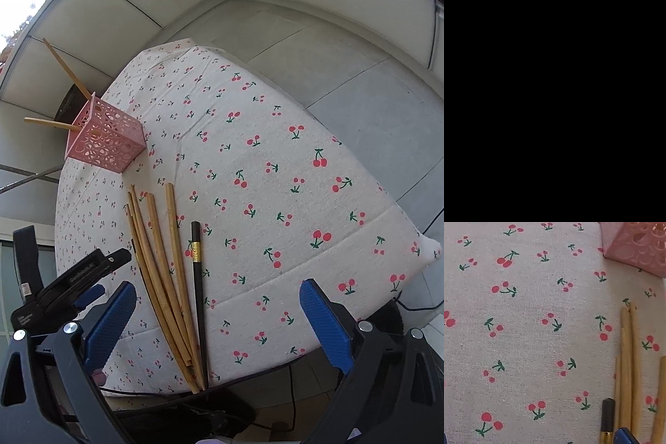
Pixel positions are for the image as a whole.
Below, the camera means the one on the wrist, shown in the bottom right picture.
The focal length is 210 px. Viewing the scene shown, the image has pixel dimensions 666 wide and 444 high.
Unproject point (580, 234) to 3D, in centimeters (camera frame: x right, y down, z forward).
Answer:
(2.5, -9.2, 17.6)

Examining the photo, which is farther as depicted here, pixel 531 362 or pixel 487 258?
pixel 487 258

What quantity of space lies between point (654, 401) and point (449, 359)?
146 mm

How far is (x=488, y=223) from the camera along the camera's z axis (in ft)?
0.530

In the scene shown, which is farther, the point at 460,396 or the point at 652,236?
the point at 652,236

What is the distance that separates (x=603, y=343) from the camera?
14.2 centimetres

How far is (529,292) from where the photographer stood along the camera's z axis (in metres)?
0.144

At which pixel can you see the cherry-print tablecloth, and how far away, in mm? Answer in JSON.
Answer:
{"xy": [464, 322], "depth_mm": 127}

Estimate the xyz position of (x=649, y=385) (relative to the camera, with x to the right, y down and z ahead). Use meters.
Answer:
(0.071, 0.036, 0.139)

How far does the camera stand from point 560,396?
0.408 ft

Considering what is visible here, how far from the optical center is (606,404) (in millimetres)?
127

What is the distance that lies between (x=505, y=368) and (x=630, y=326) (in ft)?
0.313

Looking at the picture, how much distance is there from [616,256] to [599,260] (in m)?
0.016

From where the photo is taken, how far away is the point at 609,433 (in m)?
0.120

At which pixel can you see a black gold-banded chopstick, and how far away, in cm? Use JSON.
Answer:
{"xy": [606, 433], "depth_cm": 12.0}

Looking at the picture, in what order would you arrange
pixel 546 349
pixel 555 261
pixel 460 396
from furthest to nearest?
1. pixel 555 261
2. pixel 546 349
3. pixel 460 396

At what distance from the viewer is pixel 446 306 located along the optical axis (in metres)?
0.129

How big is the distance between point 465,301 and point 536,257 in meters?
0.064

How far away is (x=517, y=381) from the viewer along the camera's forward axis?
4.80 inches
